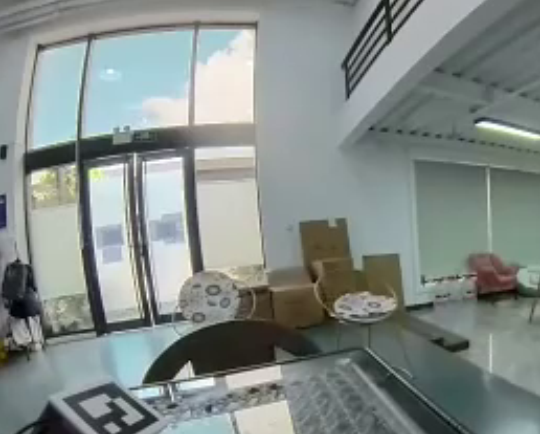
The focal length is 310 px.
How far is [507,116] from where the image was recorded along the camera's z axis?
2.916m

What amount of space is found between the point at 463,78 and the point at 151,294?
4.163m

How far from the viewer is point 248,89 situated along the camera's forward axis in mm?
4271

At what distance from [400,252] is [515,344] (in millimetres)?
2123

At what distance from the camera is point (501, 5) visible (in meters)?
1.293

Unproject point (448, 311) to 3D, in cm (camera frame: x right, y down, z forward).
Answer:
(221.8, 116.8, 345.1)

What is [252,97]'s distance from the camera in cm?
425.8

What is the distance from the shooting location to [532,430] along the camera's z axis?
729mm

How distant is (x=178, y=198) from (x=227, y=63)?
176.8 centimetres

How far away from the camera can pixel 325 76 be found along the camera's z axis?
4.115 m

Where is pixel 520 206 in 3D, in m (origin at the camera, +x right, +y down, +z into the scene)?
(3.991, -0.384, 4.160)

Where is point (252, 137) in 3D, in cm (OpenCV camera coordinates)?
(-24.1, -97.8, 420.1)

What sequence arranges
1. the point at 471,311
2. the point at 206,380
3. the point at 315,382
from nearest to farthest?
the point at 315,382, the point at 206,380, the point at 471,311

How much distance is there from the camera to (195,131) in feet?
13.812

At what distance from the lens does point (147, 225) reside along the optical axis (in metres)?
4.183

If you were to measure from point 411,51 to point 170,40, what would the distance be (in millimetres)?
3346

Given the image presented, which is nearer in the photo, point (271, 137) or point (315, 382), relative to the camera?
point (315, 382)

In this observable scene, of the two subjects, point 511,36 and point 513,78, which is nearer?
point 511,36

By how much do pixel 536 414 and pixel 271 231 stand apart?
341.0 cm

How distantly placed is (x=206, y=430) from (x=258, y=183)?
367.8cm

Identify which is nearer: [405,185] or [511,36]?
[511,36]

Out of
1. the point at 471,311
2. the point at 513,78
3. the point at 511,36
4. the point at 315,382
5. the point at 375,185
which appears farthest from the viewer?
the point at 375,185

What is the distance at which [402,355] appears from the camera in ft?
6.001
